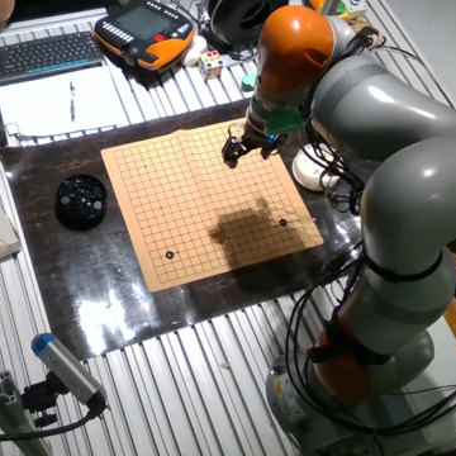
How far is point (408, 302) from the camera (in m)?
0.829
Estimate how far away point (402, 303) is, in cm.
83.6
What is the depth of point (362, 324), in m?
0.905
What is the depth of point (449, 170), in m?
0.699
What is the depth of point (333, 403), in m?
0.988
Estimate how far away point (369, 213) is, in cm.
74.8
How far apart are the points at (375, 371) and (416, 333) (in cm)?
9.5
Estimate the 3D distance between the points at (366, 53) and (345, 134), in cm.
18.4
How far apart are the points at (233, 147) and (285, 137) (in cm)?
12.9
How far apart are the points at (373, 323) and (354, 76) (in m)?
0.376
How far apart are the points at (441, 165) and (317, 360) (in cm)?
41.9
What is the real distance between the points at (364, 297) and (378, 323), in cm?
4.5
